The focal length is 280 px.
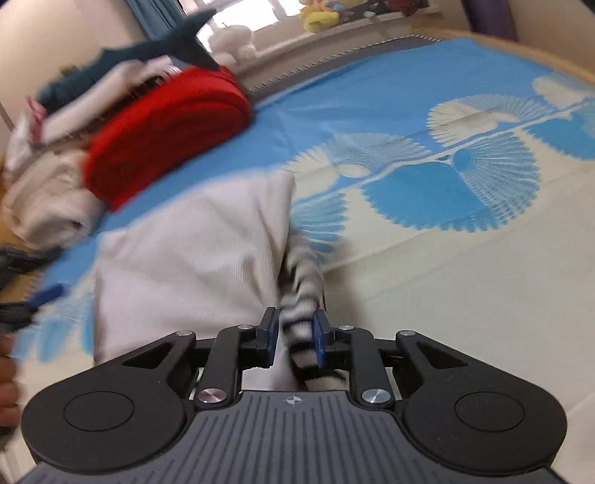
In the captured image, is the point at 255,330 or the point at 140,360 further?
the point at 255,330

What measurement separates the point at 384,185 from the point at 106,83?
897mm

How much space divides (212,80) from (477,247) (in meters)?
0.807

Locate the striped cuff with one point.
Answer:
(303, 298)

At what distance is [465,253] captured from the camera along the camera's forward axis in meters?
0.232

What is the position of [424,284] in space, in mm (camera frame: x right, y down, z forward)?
(117, 31, 233)

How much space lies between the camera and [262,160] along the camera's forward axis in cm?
54.9

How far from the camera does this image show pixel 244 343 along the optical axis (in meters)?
0.092

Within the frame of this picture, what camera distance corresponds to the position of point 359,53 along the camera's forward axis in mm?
904

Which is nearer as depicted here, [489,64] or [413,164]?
[413,164]

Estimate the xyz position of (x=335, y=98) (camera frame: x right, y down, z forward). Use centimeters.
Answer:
(10.1, -38.6, 62.8)

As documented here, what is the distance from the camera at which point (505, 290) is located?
0.189 m

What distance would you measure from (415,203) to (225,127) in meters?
0.614

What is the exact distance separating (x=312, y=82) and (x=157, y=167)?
1.860 ft

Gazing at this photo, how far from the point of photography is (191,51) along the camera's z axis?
696 mm

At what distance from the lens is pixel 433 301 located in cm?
21.8

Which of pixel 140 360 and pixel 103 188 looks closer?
pixel 140 360

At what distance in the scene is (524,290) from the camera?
0.179 metres
